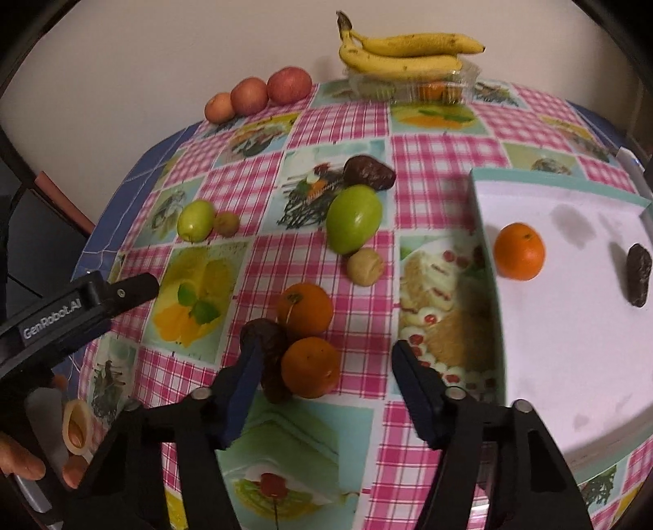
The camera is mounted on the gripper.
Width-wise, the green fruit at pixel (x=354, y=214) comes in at 48 millimetres.
